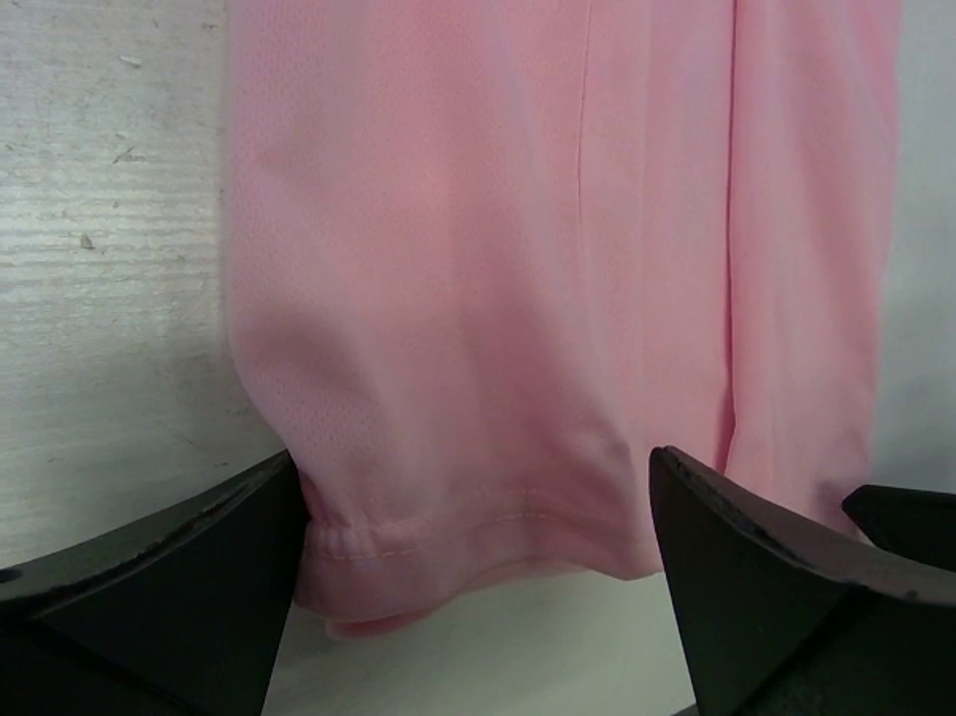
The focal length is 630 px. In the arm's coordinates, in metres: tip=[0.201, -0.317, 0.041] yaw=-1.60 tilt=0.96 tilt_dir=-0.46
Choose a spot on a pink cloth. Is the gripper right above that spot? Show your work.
Pink cloth: at (550, 238)
Spot straight below the gripper: (452, 449)
Offset right in the image ≈ 0.030 m
Offset up in the image ≈ 0.059 m
Image right, in the arm's axes = (cos(yaw), sin(yaw)) = (cos(-1.60), sin(-1.60)) = (-0.029, -1.000)
Image up, in the arm's axes = (-sin(yaw), cos(yaw)) = (1.000, -0.029)
Move = offset right × image right + offset up × image up = 0.030 × (-0.029, -1.000) + 0.059 × (1.000, -0.029) = (0.058, -0.032) m
Target = tip + move = (0.201, -0.317) + (0.058, -0.032) = (0.259, -0.349) m
Length of the move = √(0.058² + (-0.032)²) = 0.066 m
Lined up (within 0.02 m)? 0.066 ≥ 0.02, so no
